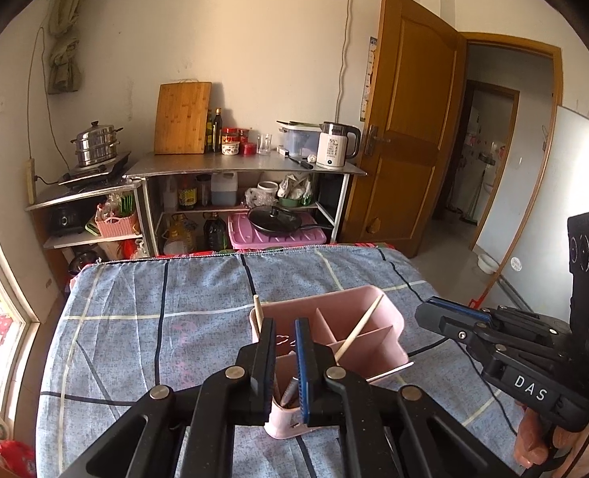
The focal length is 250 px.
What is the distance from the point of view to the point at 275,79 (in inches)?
50.22

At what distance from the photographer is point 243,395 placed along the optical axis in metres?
0.07

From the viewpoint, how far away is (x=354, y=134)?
117.5cm

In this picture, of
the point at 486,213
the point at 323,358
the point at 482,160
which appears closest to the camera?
the point at 323,358

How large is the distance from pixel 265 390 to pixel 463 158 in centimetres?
372.3

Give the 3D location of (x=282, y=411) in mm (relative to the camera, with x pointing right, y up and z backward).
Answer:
(-9, -141, -164)

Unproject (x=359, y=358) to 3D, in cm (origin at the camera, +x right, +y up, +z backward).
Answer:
(7.4, -13.1, -24.2)

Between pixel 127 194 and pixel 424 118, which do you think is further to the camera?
pixel 424 118

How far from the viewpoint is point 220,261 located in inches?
19.03

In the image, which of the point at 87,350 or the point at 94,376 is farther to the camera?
the point at 87,350

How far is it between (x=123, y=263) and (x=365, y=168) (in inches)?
51.61

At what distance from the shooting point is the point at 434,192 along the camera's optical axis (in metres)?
1.65

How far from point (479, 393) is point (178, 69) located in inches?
70.22

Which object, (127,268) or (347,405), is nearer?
(347,405)

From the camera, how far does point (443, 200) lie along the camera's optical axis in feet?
9.42

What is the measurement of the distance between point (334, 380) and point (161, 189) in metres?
1.47

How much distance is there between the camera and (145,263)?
0.44m

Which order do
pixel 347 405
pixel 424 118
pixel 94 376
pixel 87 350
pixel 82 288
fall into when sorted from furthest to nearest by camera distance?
pixel 424 118
pixel 82 288
pixel 87 350
pixel 94 376
pixel 347 405

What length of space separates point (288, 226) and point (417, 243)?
1.19 m

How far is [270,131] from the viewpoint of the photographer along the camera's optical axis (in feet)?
4.73

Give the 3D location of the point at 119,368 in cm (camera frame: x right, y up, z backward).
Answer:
(-24.6, -17.5, -24.3)

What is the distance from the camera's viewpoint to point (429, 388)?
0.28 m

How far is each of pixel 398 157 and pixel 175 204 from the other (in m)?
1.40
